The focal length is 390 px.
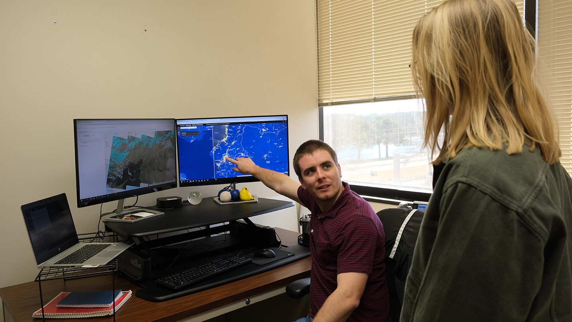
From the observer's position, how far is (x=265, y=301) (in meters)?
2.18

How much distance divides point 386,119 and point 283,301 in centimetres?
150

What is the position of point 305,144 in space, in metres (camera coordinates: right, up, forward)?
(0.09, 0.07, 1.70)

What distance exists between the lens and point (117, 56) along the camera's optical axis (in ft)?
7.06

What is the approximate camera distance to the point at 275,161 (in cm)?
228

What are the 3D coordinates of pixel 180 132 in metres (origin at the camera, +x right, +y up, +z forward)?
(-0.57, 0.15, 2.09)

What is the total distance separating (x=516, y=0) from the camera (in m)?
2.20

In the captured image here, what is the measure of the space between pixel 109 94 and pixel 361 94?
1.74 m

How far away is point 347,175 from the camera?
314cm

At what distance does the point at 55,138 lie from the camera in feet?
6.41

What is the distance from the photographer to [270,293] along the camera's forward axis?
1654mm

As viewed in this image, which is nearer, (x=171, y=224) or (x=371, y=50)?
(x=171, y=224)

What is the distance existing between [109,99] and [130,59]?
0.27 m

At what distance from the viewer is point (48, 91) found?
1934mm

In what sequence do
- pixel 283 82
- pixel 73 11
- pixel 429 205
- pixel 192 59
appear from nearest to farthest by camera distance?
pixel 429 205 < pixel 73 11 < pixel 192 59 < pixel 283 82

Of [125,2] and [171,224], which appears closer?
[171,224]

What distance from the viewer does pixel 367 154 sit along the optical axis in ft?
9.75

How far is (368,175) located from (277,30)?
1293 mm

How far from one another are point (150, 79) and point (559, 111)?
2287mm

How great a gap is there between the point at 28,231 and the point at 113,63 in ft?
3.74

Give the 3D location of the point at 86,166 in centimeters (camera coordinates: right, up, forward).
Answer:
(-85, -2, 164)

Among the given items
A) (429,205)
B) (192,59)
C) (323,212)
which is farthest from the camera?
(192,59)

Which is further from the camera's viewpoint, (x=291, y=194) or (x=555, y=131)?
(x=291, y=194)
